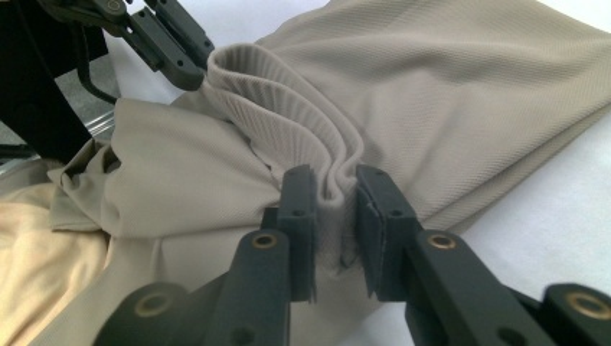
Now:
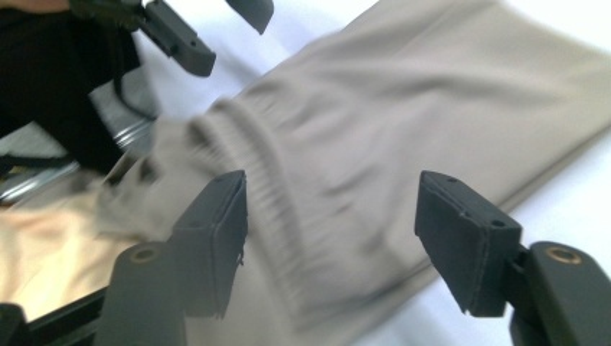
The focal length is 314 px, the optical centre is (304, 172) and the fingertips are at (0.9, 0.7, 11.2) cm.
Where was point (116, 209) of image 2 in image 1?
[73, 203]
